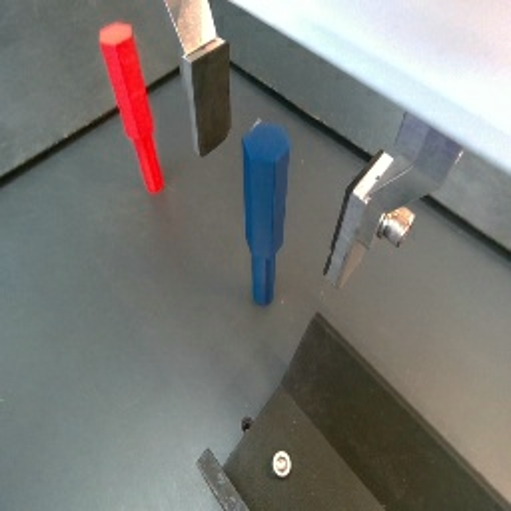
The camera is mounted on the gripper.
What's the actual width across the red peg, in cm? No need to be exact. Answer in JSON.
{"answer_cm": 2}
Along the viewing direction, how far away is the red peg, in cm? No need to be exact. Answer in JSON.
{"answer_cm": 19}
